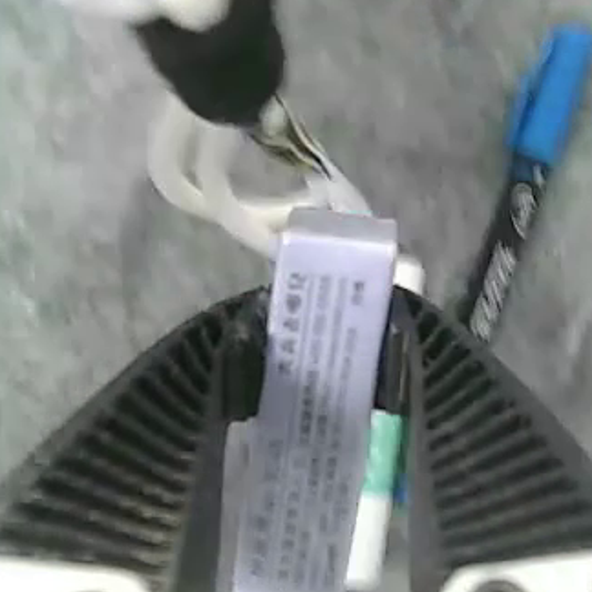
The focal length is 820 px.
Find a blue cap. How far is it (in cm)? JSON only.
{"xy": [549, 94], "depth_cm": 23.4}
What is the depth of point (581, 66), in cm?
23.8
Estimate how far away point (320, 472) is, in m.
0.122
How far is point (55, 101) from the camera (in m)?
0.245
